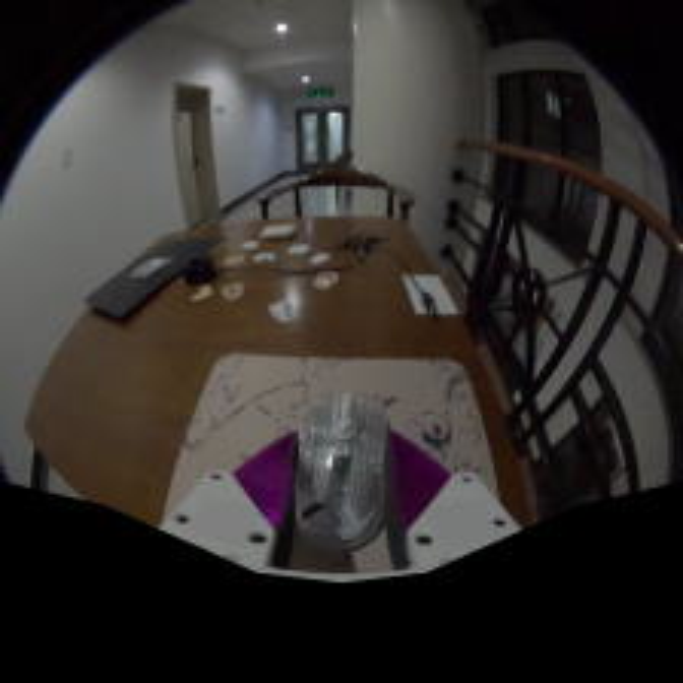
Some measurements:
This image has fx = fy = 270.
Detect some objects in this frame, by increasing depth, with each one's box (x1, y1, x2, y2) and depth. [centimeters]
marble pattern mouse pad: [165, 354, 497, 515], 23.0 cm
small sticker: [268, 302, 296, 323], 33.4 cm
black cable: [378, 247, 439, 320], 34.3 cm
small sticker: [223, 284, 244, 302], 36.9 cm
black laptop: [85, 238, 226, 320], 37.2 cm
small sticker: [192, 284, 213, 302], 38.1 cm
white paper sheet: [402, 274, 457, 317], 38.6 cm
black power adapter: [183, 256, 216, 287], 39.1 cm
small sticker: [314, 271, 338, 290], 39.7 cm
wooden chair: [256, 152, 415, 220], 113.4 cm

